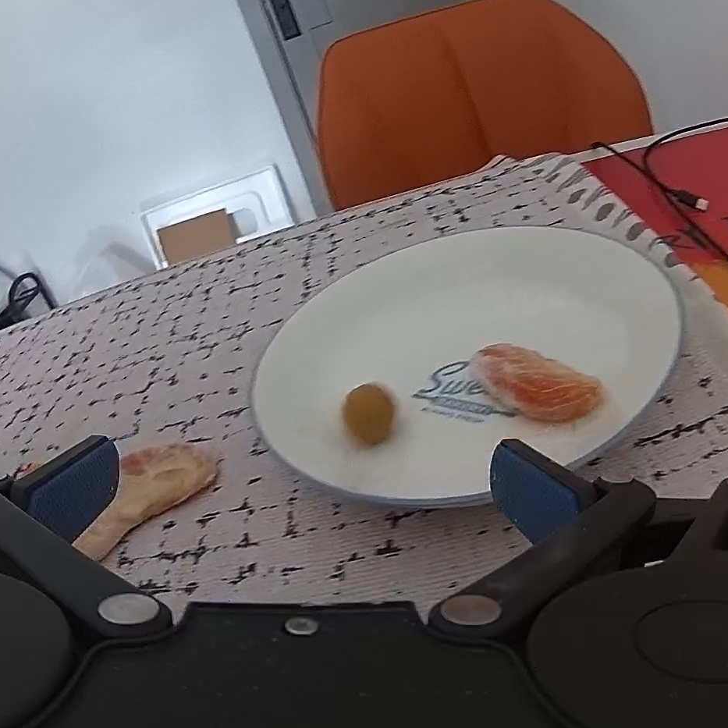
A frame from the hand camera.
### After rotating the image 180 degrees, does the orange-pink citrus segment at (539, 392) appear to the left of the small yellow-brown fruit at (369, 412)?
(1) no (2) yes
2

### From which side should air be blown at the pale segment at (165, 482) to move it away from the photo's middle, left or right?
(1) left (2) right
2

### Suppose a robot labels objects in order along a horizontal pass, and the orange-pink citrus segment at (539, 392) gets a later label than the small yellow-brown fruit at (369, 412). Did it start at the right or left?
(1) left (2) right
1

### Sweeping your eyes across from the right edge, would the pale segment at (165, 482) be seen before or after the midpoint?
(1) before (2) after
2

